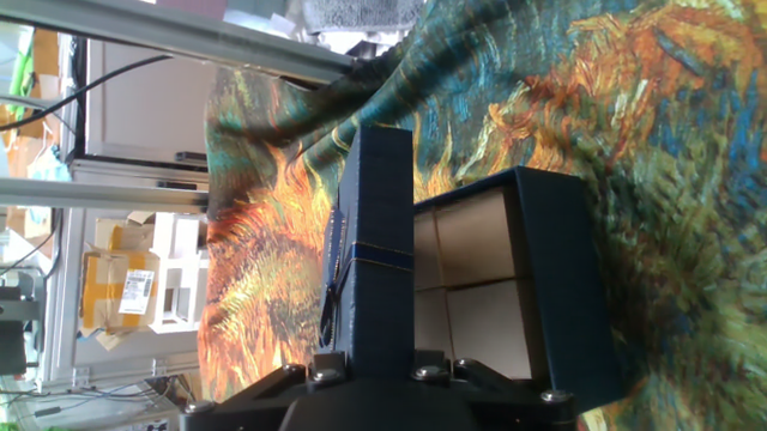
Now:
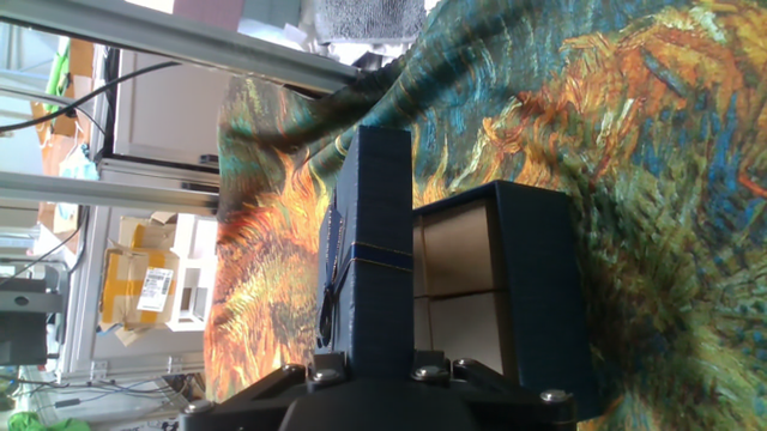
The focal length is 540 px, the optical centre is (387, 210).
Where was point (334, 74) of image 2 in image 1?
[330, 64]
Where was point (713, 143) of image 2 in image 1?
[733, 121]
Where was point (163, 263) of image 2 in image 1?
[143, 265]
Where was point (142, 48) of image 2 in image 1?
[133, 41]
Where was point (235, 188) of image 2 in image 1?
[225, 185]
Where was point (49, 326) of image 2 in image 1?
[26, 334]
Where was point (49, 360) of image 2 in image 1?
[28, 369]
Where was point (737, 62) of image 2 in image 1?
[756, 40]
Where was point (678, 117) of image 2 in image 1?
[696, 97]
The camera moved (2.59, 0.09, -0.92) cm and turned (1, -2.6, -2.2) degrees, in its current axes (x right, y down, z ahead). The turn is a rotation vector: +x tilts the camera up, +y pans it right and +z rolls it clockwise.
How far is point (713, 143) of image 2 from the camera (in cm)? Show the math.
In image 1: (733, 121)
Lens distortion: small
Without the rotation = (733, 121) rotated by (-1, 2.6, 2.2) degrees = (771, 142)
Parallax in x = 771 - 713 = 58 px
Pixels from centre = 771 - 387 = 384 px
Depth = (focal length * move right - pixels from centre * move ahead) / parallax = (540 * 2.59 - 384 * (-0.92)) / 58 = (1398.6 - (-353.28)) / 58 = 1751.88 / 58 = 30.2 cm
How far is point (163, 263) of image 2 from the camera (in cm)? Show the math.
In image 1: (143, 265)
Lens distortion: small
Without the rotation = (143, 265) rotated by (-1, 2.6, 2.2) degrees = (169, 265)
Parallax in x = 169 - 163 = 6 px, too small to triangulate
Depth ≈ 165.6 cm
